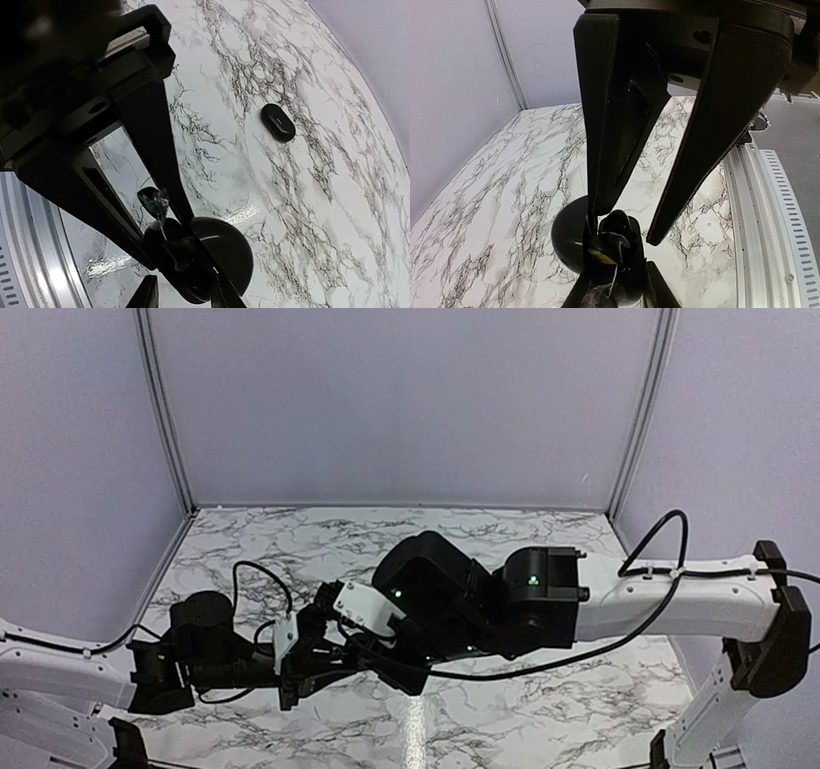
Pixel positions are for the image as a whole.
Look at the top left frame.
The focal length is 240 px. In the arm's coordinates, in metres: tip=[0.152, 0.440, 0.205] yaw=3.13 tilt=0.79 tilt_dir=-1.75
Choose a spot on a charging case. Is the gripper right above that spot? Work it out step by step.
Charging case: at (278, 123)
Going straight down, the gripper lands at: (184, 283)
Gap right in the picture ~ 0.174 m
Gap up in the picture ~ 0.184 m
Picture right, in the arm's axes = (cos(yaw), sin(yaw)) = (cos(3.13), sin(3.13)) = (-1.000, 0.012)
Picture up, in the arm's axes = (-sin(yaw), cos(yaw)) = (-0.012, -1.000)
Move = gap right * picture right + gap up * picture up = 0.174 * (-1.000, 0.012) + 0.184 * (-0.012, -1.000) = (-0.176, -0.182) m
Goal = tip + move = (0.152, 0.440) + (-0.176, -0.182) = (-0.024, 0.258) m
Distance to move = sqrt((-0.176)**2 + (-0.182)**2) = 0.253 m
Lined up (within 0.02 m)? 0.253 >= 0.02, so no
